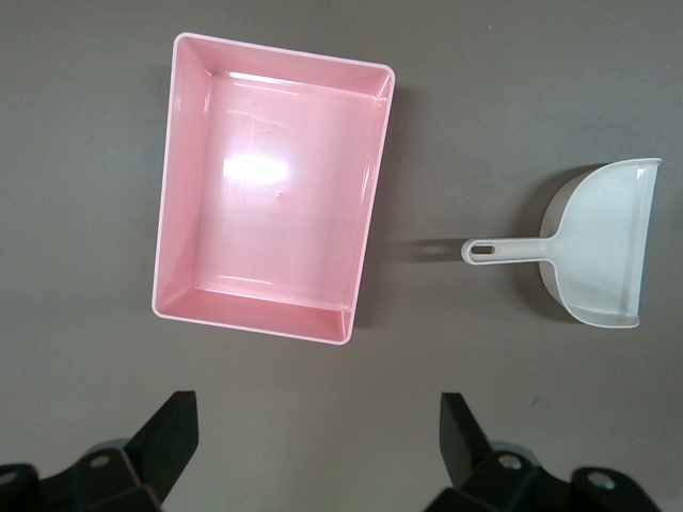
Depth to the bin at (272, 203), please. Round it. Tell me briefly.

About 57 cm.

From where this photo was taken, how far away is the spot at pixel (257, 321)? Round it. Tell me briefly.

Depth: 52 cm.

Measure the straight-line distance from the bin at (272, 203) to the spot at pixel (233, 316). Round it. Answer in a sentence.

It comes to 16 cm.

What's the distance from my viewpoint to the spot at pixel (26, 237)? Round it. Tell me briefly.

Around 58 cm.

